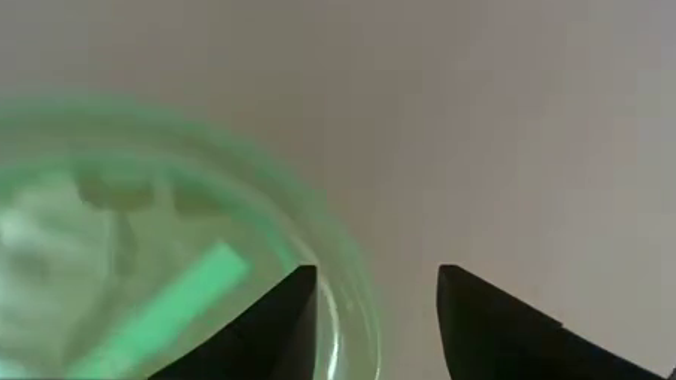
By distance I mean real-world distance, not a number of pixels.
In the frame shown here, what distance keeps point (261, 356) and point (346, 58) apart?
9.9 cm

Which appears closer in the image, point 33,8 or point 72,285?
point 33,8

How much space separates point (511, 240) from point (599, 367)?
0.388 ft

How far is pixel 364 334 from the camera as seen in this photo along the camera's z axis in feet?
0.577

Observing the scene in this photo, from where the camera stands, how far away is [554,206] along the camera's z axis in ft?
0.576

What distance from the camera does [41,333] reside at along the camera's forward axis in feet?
0.486

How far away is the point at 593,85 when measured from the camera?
162mm

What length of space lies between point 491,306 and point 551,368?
0.021 meters

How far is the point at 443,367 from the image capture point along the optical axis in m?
0.191

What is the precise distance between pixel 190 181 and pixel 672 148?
0.171 metres

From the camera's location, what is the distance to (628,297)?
7.88 inches

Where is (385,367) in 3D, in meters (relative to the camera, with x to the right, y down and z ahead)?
(0.018, 0.068, 0.184)

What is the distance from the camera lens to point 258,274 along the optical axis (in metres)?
0.158

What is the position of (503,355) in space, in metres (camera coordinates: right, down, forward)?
(0.025, 0.025, 0.073)

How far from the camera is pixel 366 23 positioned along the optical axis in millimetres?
139

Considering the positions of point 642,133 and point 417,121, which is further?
point 642,133

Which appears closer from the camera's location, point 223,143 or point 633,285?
point 223,143

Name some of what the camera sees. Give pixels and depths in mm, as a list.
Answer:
- loose neon-green plate [105, 277]: 147 mm
